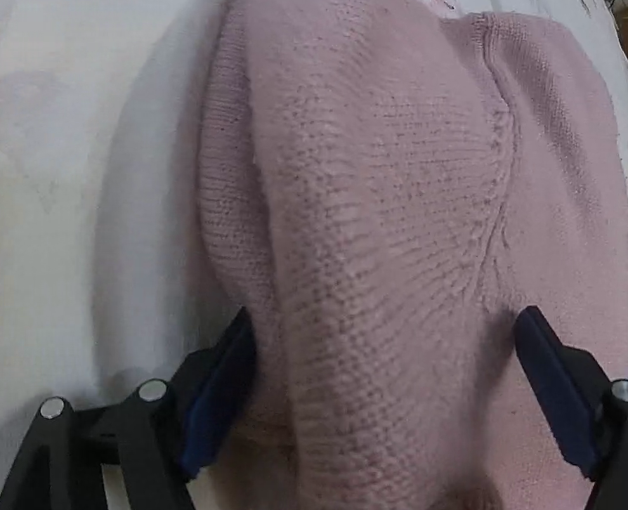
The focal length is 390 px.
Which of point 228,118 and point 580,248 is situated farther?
point 580,248

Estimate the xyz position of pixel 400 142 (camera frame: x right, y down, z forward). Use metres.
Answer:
(0.021, -0.028, 0.091)

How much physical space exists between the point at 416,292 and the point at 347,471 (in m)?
0.04

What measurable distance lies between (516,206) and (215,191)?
0.09m

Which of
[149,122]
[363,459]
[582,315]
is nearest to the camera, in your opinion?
[363,459]

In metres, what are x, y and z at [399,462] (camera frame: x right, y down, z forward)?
(0.015, 0.042, 0.069)

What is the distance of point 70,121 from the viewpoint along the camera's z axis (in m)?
0.08

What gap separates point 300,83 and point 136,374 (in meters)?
0.08

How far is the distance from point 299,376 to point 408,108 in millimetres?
70

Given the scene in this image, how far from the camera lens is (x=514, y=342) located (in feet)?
0.34

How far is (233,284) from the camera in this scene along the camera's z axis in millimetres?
97

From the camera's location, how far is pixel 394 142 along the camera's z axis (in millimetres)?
90

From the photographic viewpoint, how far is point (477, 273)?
0.10m

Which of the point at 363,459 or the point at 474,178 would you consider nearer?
the point at 363,459

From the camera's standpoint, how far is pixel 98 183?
84mm

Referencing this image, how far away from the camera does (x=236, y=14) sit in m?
0.10

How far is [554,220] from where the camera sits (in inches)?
4.68
